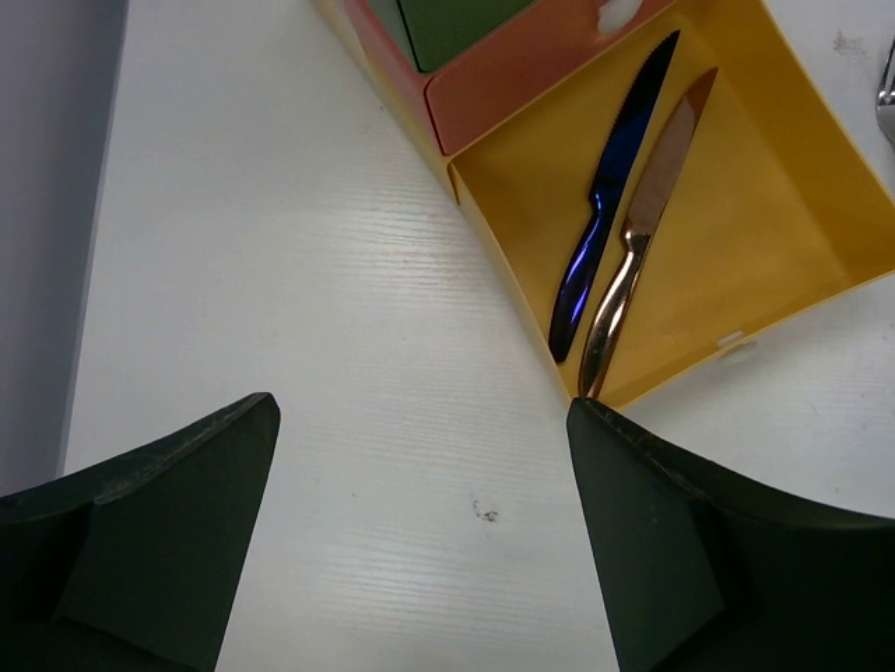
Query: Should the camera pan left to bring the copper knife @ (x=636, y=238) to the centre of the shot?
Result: no
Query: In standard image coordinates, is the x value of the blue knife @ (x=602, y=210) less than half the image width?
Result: no
